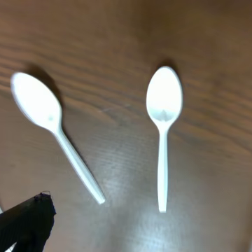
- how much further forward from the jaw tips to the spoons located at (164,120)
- Estimated 15.7 centimetres.
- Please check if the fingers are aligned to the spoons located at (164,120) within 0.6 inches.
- no
